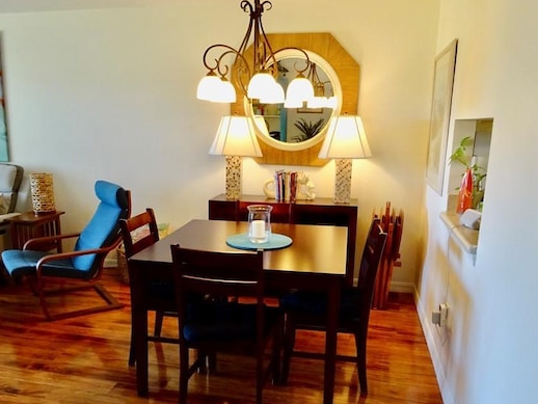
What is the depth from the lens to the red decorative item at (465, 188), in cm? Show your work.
Opposite edges: (467, 168), (463, 212)
Physical span across the view ≈ 22.1 cm
Span in the image = √((467 - 463)² + (212 - 168)²) = 44 px
Focal length ≈ 450 px
Depth = focal length · physical span / span in the image = 450 · 22.1 / 44 = 226.0 cm
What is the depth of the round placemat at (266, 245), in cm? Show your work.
Opposite edges: (225, 242), (292, 241)
Physical span across the view ≈ 36.3 cm
Span in the image = √((292 - 225)² + (242 - 241)²) = 67 px
Depth = focal length · physical span / span in the image = 450 · 36.3 / 67 = 243.8 cm
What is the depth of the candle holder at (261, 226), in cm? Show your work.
Opposite edges: (259, 204), (259, 244)
Physical span across the view ≈ 21.8 cm
Span in the image = 244 - 204 = 40 px
Depth = focal length · physical span / span in the image = 450 · 21.8 / 40 = 245.2 cm
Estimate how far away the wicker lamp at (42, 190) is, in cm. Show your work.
Opposite edges: (40, 172), (44, 213)
Physical span across the view ≈ 37.0 cm
Span in the image = √((44 - 40)² + (213 - 172)²) = 41 px
Depth = focal length · physical span / span in the image = 450 · 37.0 / 41 = 406.1 cm
